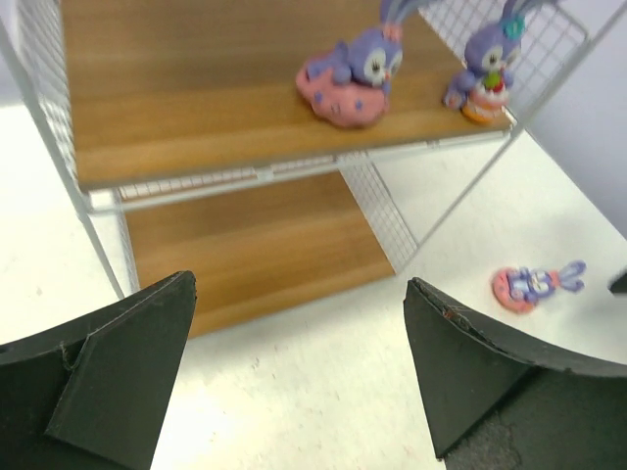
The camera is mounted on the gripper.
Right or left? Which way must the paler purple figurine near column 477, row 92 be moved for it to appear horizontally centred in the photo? left
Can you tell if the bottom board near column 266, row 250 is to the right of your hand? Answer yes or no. no
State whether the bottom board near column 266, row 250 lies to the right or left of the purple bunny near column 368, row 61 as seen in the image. left
